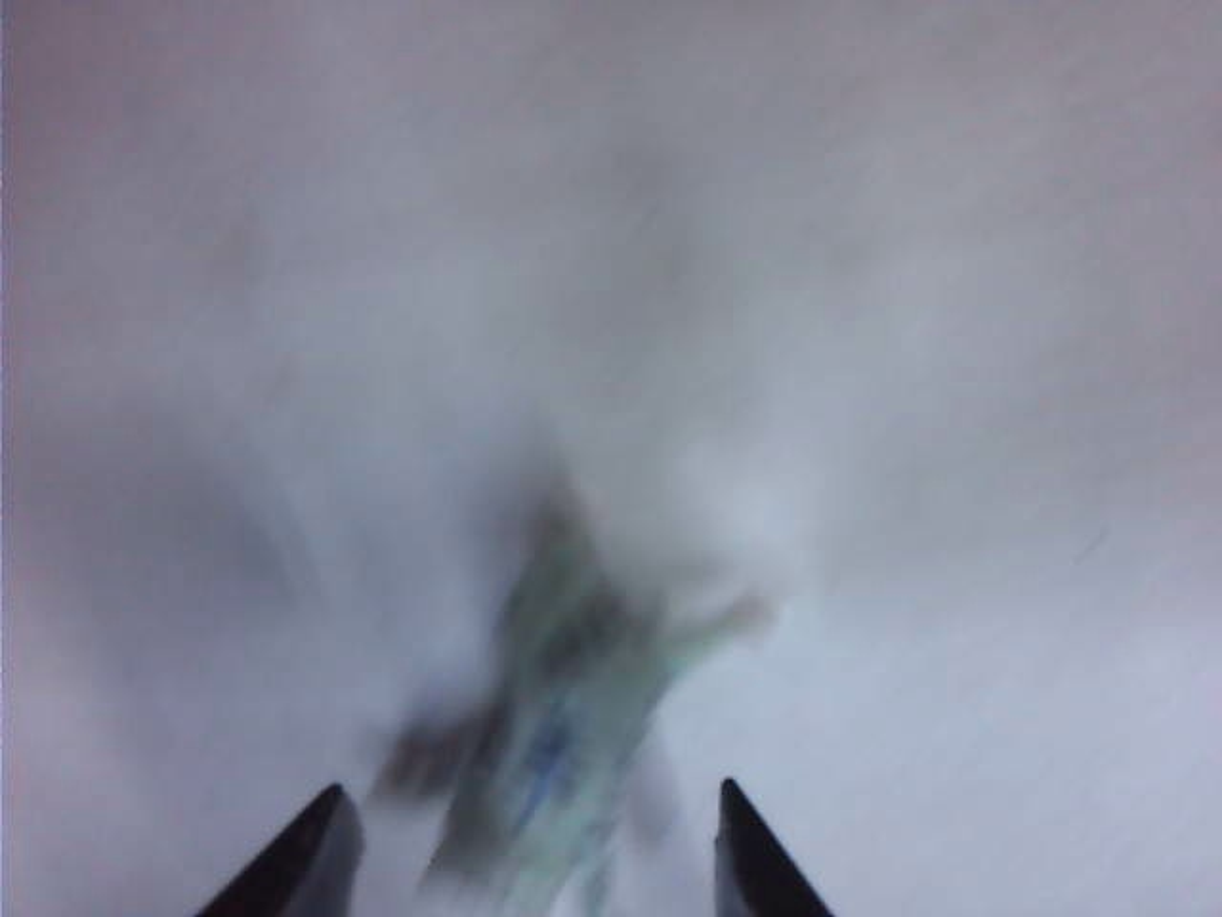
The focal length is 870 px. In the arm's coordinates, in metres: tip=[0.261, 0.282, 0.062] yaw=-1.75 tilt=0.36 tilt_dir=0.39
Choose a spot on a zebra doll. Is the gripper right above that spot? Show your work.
Zebra doll: pixel (575, 709)
Going straight down, the gripper lands at: (609, 654)
Offset right in the picture ≈ -0.005 m
Offset up in the picture ≈ -0.010 m
Picture right, in the arm's axes = (cos(yaw), sin(yaw)) = (cos(-1.75), sin(-1.75)) = (-0.178, -0.984)
Picture up, in the arm's axes = (-sin(yaw), cos(yaw)) = (0.984, -0.178)
Move = offset right × picture right + offset up × picture up = -0.005 × (-0.178, -0.984) + (-0.010) × (0.984, -0.178) = (-0.009, 0.007) m
Target = tip + move = (0.261, 0.282) + (-0.009, 0.007) = (0.252, 0.289) m
Length of the move = √((-0.009)² + 0.007²) = 0.011 m
Lined up (within 0.02 m)? 0.011 < 0.02, so yes
